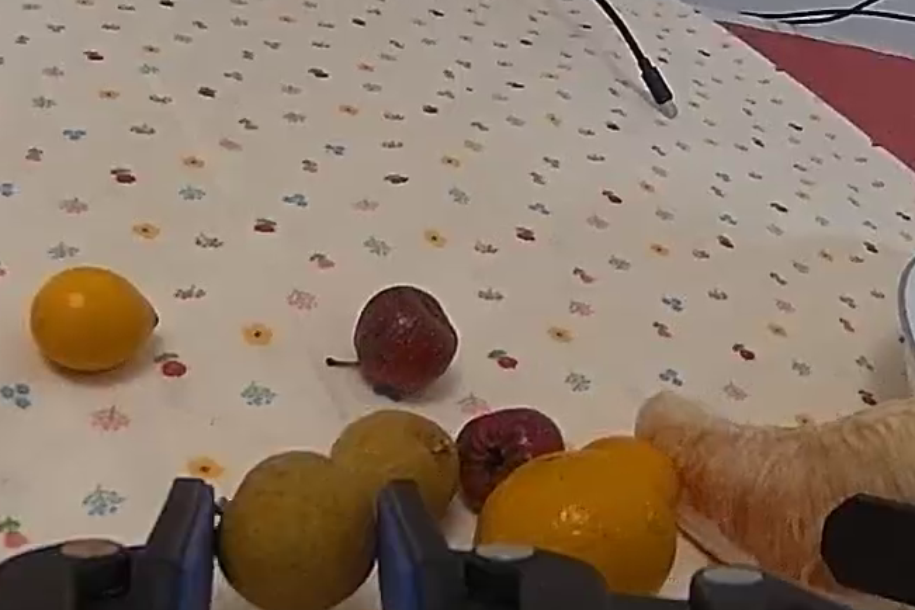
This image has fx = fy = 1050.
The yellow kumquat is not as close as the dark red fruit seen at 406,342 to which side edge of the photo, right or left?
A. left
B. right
B.
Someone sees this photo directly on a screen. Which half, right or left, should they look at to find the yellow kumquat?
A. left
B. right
A.
